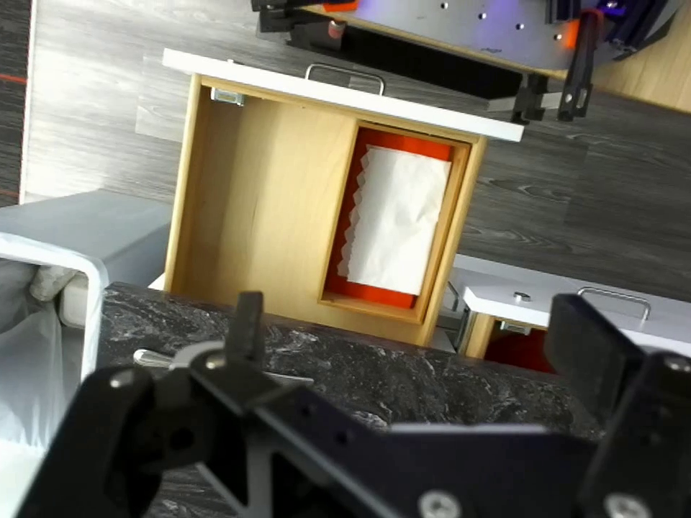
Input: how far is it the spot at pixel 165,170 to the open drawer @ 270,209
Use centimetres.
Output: Around 81.0 cm
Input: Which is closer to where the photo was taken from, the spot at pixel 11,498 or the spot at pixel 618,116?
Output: The spot at pixel 11,498
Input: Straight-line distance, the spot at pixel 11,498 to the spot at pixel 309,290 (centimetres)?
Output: Around 84.1 cm
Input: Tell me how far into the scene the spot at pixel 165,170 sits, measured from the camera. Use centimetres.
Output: Around 145.9 cm
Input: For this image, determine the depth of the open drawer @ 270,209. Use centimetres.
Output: Around 77.4 cm
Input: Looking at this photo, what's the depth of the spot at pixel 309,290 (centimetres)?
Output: Around 80.3 cm
